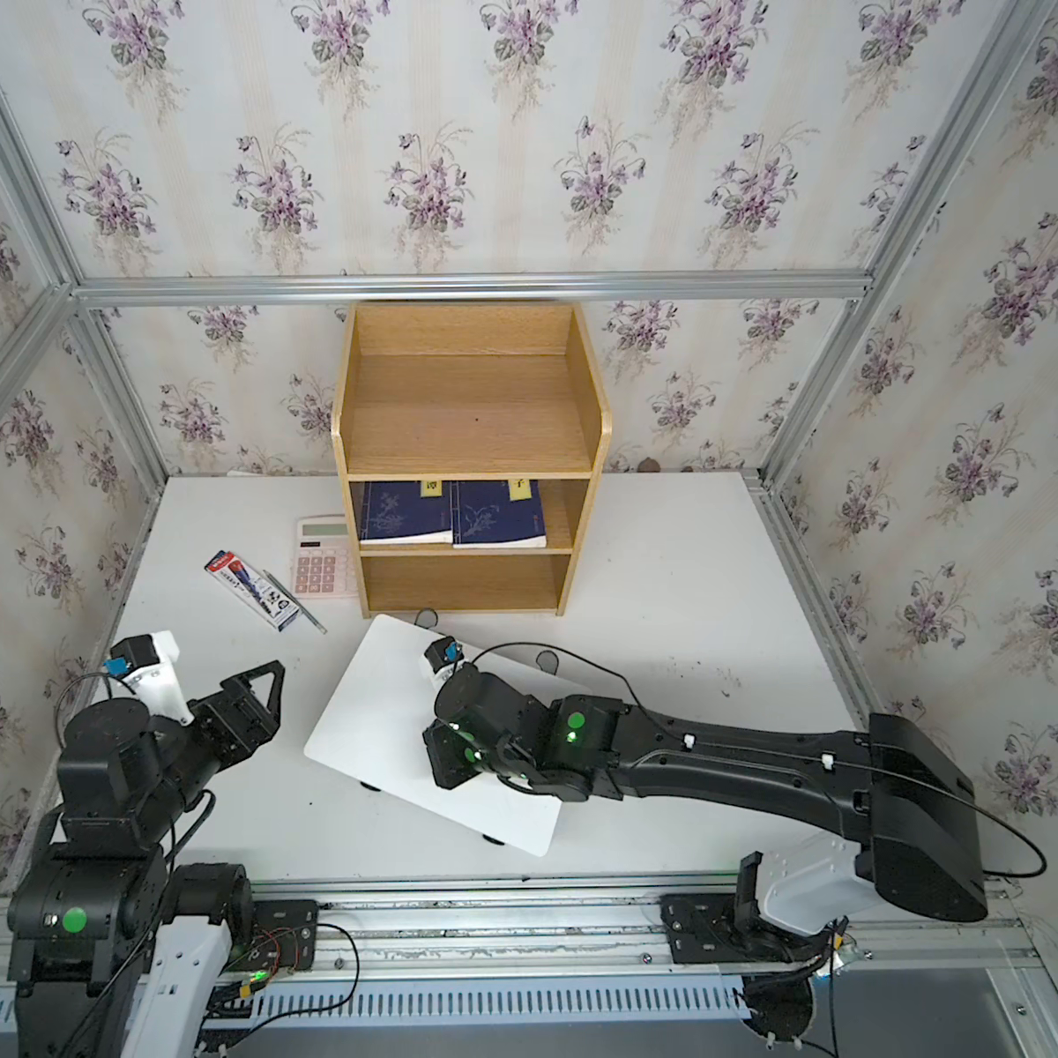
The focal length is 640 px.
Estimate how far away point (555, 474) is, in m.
0.797
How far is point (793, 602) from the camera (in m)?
1.054
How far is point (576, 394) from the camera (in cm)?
88.6
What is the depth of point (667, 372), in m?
1.123
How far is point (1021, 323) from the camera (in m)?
0.770
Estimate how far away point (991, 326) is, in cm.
80.7
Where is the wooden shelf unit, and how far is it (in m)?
(472, 440), 0.825 m
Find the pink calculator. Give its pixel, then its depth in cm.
(325, 565), 107.6 cm
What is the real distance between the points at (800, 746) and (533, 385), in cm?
57.8
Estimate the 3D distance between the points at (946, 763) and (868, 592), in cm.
65.4
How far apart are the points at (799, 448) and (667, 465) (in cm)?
23.4
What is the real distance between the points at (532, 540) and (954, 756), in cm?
63.3
